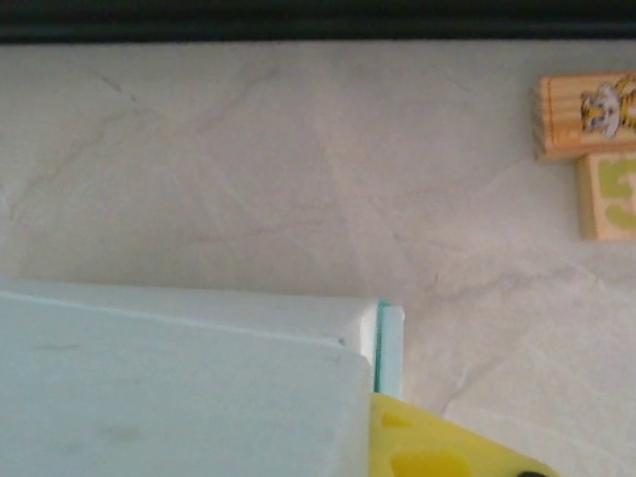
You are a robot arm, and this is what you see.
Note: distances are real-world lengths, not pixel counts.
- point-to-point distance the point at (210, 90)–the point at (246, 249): 0.07 m
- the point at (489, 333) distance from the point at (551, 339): 0.02 m
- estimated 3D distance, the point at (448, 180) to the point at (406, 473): 0.14 m
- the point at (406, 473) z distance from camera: 0.07 m
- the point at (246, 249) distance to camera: 0.20 m
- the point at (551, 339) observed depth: 0.18 m
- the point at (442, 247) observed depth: 0.19 m
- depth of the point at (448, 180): 0.19 m
